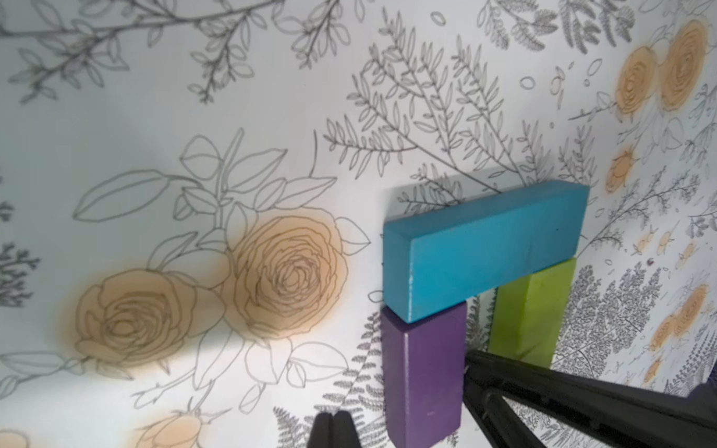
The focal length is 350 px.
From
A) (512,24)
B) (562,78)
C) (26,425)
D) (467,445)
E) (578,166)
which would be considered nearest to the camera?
(26,425)

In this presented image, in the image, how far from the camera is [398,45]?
101mm

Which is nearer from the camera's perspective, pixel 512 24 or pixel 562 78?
pixel 512 24

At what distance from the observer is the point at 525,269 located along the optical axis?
14.1 centimetres

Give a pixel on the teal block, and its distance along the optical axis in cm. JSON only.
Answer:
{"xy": [482, 247], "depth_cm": 12.4}

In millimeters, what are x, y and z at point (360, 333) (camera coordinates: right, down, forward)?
(0, 37, 126)

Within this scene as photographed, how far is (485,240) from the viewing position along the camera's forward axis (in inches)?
4.87

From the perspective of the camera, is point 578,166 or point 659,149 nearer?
point 578,166

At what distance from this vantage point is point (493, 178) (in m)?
0.139

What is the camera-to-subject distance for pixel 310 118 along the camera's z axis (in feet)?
0.307

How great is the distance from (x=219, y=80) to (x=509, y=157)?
0.109m

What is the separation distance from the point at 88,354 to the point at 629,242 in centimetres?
26.0

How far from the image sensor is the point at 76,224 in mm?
71

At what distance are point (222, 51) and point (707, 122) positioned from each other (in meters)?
0.271

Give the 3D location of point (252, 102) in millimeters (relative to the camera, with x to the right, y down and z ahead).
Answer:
(-26, -28, 84)

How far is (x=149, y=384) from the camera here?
0.090 metres

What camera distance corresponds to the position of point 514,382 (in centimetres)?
14.1

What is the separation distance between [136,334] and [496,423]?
5.30 inches

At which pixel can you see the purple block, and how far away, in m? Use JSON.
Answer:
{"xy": [423, 384], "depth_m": 0.129}
